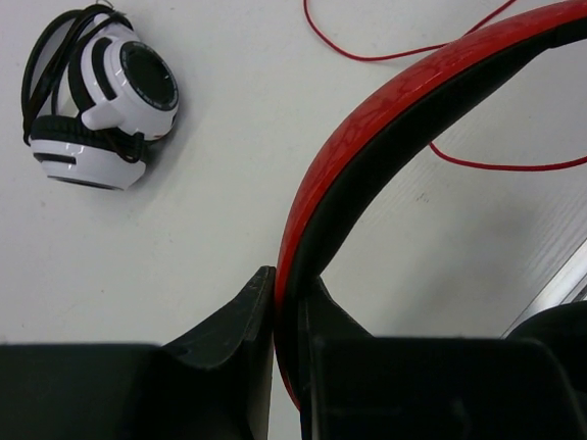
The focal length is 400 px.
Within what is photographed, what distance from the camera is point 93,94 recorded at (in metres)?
0.331

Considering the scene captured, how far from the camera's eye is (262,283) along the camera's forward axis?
0.123m

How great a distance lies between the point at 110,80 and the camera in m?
0.334

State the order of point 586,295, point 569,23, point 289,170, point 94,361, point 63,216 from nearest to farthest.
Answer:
point 94,361
point 569,23
point 586,295
point 289,170
point 63,216

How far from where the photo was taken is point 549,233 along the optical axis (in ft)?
0.985

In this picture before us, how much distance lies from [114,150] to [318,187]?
300 mm

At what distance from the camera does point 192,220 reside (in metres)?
0.401

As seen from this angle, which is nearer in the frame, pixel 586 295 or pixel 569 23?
pixel 569 23

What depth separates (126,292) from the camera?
1.383 ft

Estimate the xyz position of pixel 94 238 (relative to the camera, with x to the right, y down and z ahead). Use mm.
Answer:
(-218, 20, 439)

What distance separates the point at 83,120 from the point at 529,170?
0.352m

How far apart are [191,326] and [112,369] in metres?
0.383

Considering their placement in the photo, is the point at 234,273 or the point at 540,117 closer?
the point at 540,117

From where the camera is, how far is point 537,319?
178 mm

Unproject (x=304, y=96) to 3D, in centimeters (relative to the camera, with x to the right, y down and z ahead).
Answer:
(1.0, -11.4, 37.0)

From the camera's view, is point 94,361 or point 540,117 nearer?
point 94,361

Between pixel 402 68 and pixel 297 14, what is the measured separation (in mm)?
115

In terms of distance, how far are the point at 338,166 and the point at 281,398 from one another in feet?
1.040

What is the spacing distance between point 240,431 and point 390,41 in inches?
13.88

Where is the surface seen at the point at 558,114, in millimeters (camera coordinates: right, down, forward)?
(205, -81, 303)

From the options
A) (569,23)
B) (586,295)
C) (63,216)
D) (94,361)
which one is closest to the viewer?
(94,361)

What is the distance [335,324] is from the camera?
0.089 m

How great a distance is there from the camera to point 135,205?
0.424m
